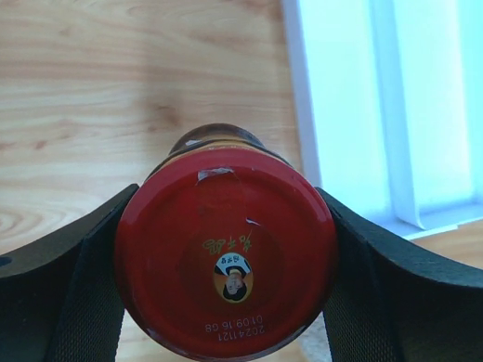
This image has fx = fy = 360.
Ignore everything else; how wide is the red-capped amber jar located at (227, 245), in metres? The true width of the red-capped amber jar located at (227, 245) is 0.062 metres.
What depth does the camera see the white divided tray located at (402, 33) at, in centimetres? Measured from the camera, the white divided tray located at (402, 33) is 36.7 centimetres away.
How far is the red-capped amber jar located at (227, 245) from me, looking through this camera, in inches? The estimated depth of the red-capped amber jar located at (227, 245) from the camera is 3.8 inches.
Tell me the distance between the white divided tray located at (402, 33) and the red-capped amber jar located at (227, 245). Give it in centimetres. Between the white divided tray located at (402, 33) and the red-capped amber jar located at (227, 245), the distance is 35.2 centimetres.
